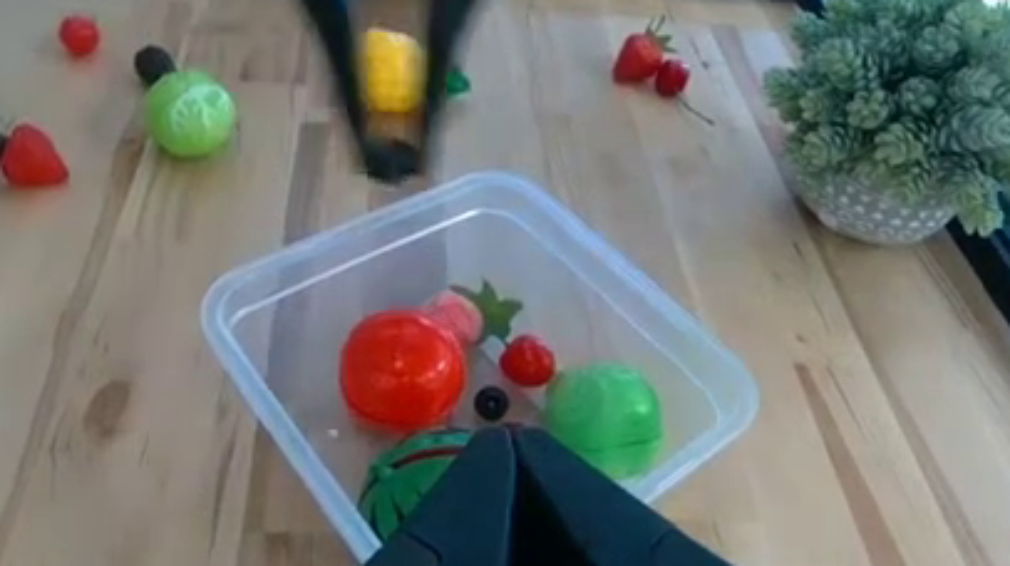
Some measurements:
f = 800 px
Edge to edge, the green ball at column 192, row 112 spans five centimetres.
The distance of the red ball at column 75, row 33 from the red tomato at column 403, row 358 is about thirty-six centimetres.
